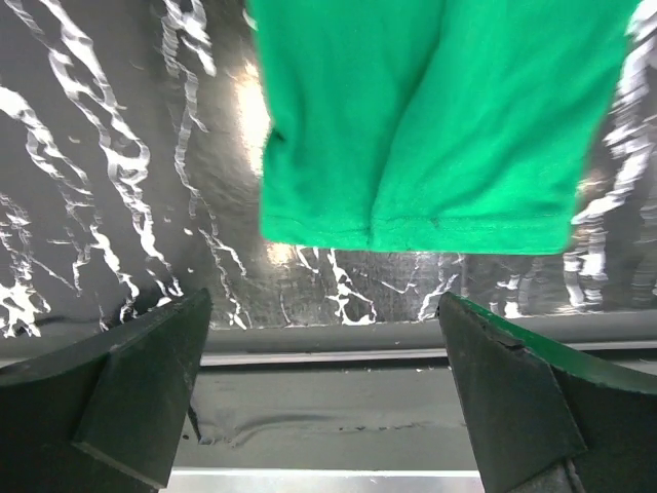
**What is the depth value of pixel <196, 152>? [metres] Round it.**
0.24 metres from the camera.

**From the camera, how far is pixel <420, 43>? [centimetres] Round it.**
Roughly 20 centimetres from the viewpoint.

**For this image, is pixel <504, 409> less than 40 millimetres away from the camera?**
no

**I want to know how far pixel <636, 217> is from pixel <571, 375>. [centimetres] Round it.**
Just about 21 centimetres.

